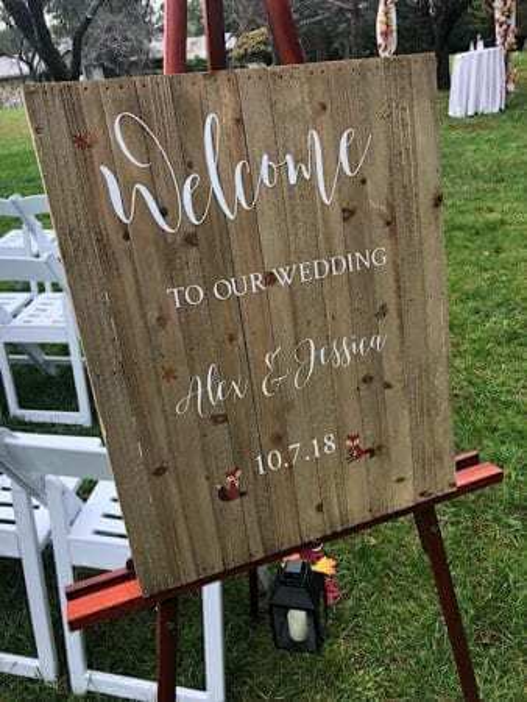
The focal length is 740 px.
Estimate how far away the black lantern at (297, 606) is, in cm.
198.1
